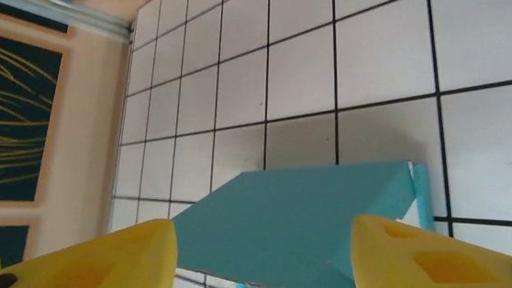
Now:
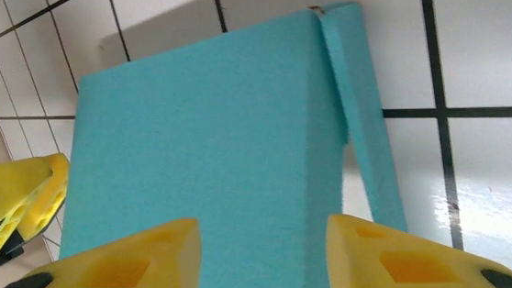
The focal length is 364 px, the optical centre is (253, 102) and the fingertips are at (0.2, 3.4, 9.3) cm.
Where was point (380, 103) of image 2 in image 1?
[432, 213]
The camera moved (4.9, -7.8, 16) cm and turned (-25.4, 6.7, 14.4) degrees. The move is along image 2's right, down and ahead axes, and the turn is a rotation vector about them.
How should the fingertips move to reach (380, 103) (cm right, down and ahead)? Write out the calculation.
Match in image 1: (432, 213)
Lens distortion: small
With the camera's turn undone = (432, 213) rotated by (25.4, -6.7, -14.4) degrees = (381, 8)
Shift in y = 8 - 103 = -95 px
Pixels from centre = 8 - 102 = -94 px
Depth = (focal length * move down - pixels from centre * move ahead) / shift = (364 * (-7.8) - (-94) * 16) / (-95) = (-2839.2 - (-1504)) / (-95) = -1335.2 / (-95) = 14.1 cm
Right of the camera = (x - centre x) * depth / focal length = (380 - 253) * 14.1 / 364 = 4.9 cm
Down from the camera = (y - centre y) * depth / focal length = (103 - 102) * 14.1 / 364 = 0.0 cm
Offset = (right, down, depth) - fingertips = (4.9, 0.0, 14.1) - (0.2, 3.4, 9.3) = (4.7, -3.4, 4.8) cm
If I closed now, would that point be between the fingertips? no
